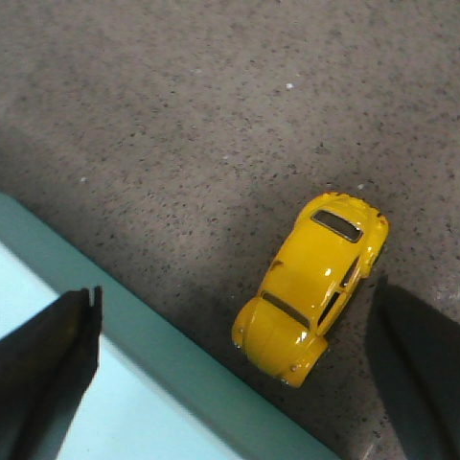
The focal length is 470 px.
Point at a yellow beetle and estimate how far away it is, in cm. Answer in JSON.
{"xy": [330, 251], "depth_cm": 23.3}
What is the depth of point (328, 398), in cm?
25.4
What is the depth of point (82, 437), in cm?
29.9
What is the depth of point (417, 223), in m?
0.257
